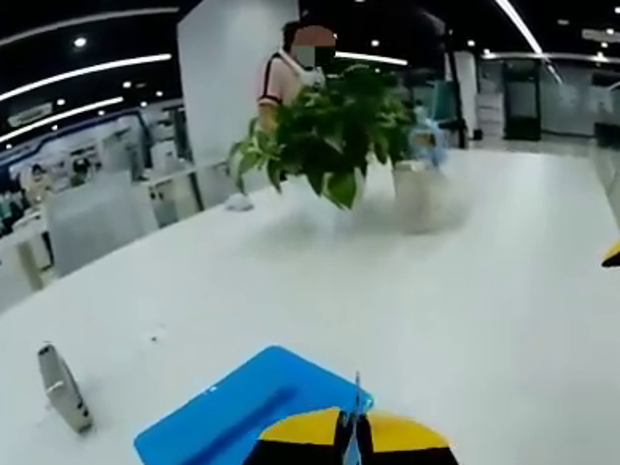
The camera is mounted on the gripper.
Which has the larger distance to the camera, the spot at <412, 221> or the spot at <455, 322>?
spot at <412, 221>
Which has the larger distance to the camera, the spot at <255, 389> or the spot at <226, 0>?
spot at <226, 0>
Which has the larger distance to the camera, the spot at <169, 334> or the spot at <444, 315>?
spot at <169, 334>
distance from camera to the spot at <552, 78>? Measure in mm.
3964
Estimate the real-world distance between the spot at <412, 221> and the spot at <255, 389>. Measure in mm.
470
